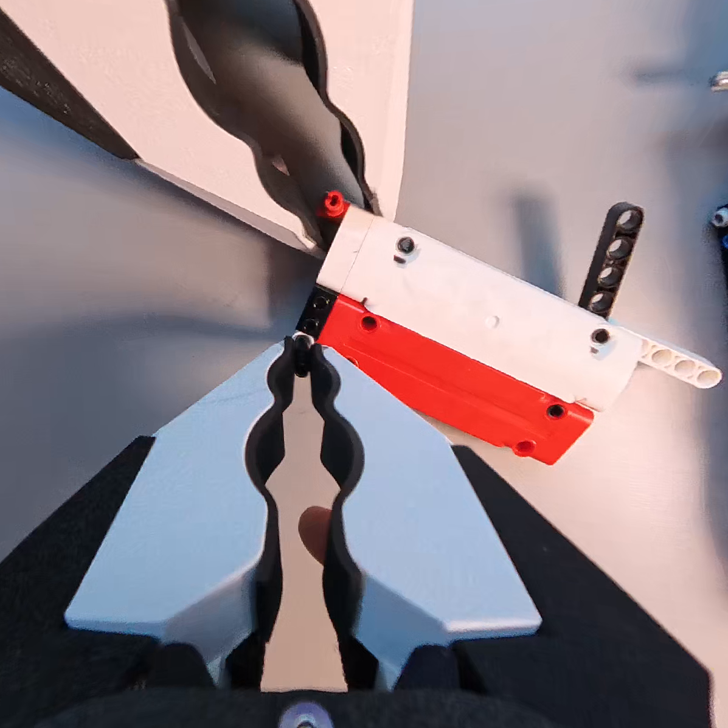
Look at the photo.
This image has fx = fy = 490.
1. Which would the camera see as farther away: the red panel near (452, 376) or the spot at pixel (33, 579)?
red panel near (452, 376)
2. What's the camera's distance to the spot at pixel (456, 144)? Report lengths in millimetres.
163
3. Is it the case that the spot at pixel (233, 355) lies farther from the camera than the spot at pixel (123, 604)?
yes
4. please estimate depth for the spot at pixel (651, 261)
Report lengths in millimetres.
177
